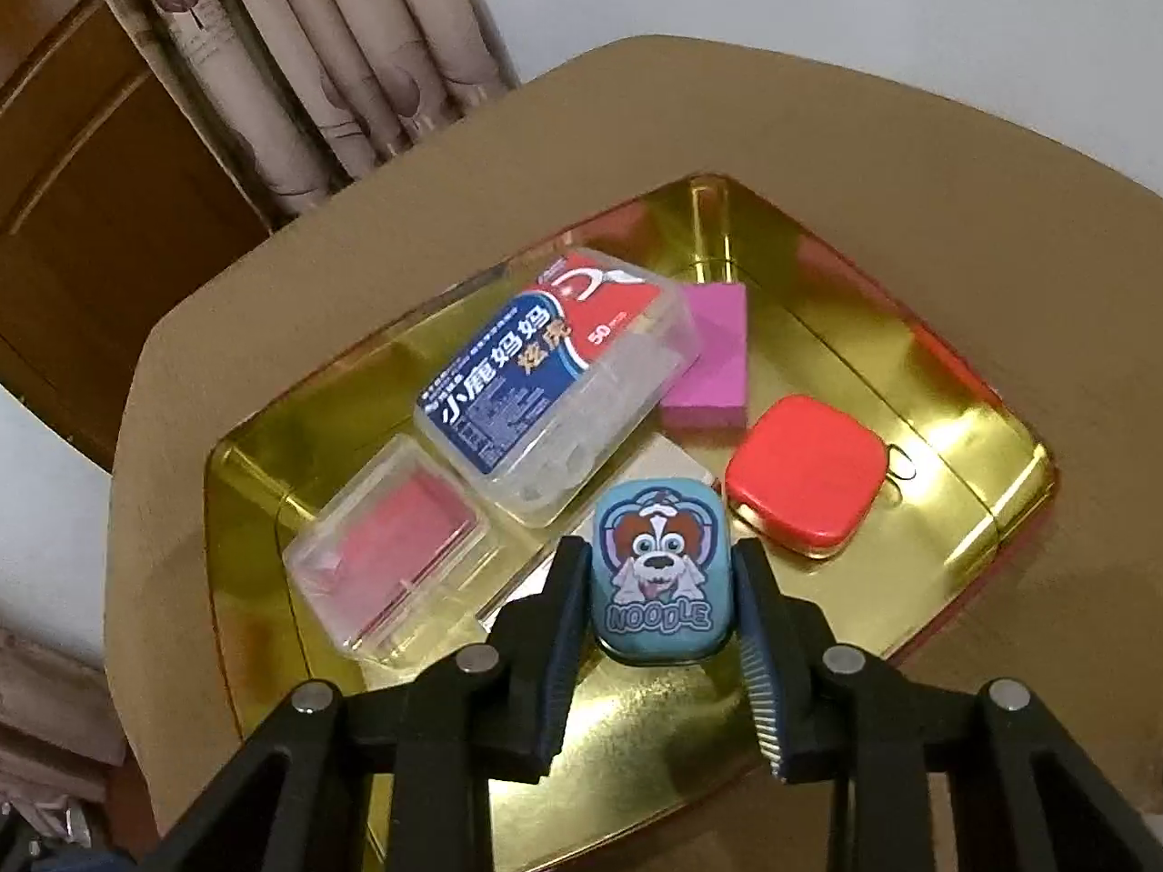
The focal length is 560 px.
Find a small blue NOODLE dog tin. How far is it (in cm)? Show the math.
Position in the image: (659, 536)
Edge pixels: (592, 573), (729, 570)
Span in pixels = sqrt((729 - 592)^2 + (573 - 570)^2) = 137 px
Physical span: about 2.8 cm
Depth = focal length * physical span / span in pixels = 560 * 2.8 / 137 = 11.4 cm
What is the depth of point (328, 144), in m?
0.61
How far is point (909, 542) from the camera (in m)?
0.15
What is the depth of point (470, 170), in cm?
31.8
